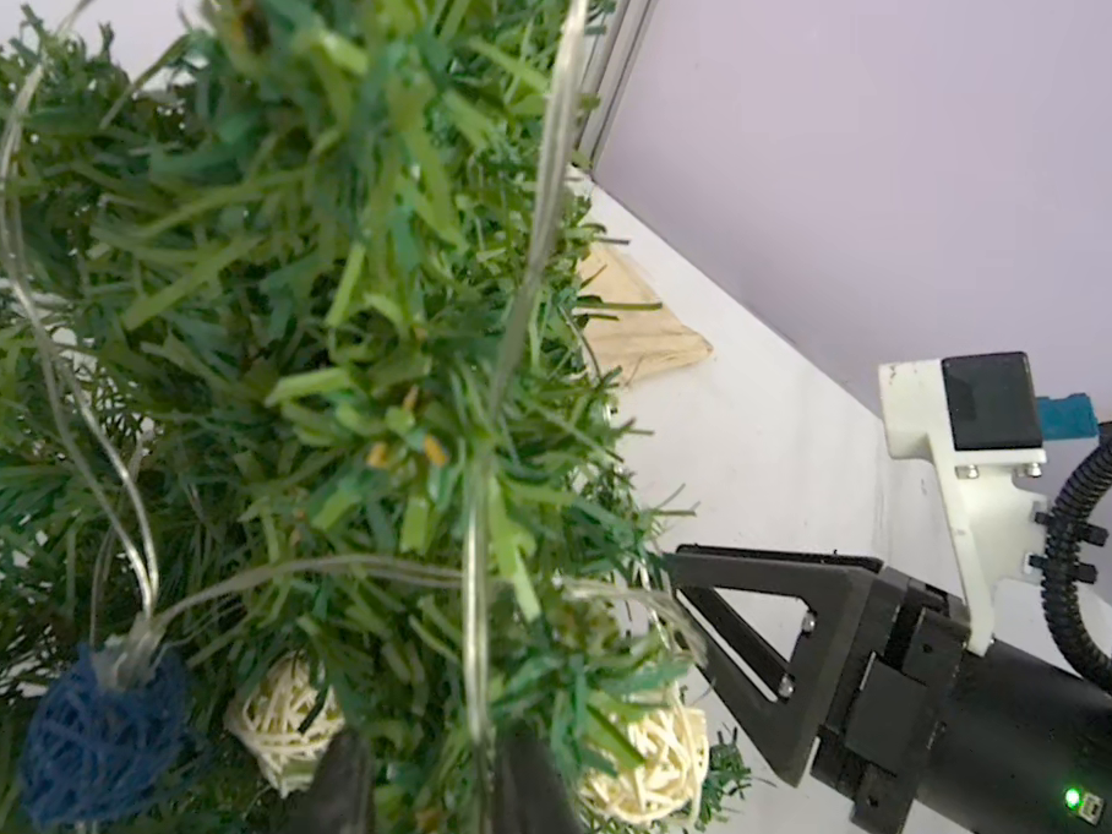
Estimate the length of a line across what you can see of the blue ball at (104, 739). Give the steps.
Physical size ≈ 2.5 cm
Opposite edges: (27, 735), (181, 744)
Size in pixels = √((181 − 27)² + (744 − 735)²) = 154 px
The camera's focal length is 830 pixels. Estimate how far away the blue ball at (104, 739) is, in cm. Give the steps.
Distance = focal length × physical size / size in pixels = 830 × 2.5 / 154 = 13.5 cm
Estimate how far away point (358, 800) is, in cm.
7.5
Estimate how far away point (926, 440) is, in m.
0.284
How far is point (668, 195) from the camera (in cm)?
79.9
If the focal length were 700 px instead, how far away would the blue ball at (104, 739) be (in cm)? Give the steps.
Distance = focal length × physical size / size in pixels = 700 × 2.5 / 154 = 11.4 cm
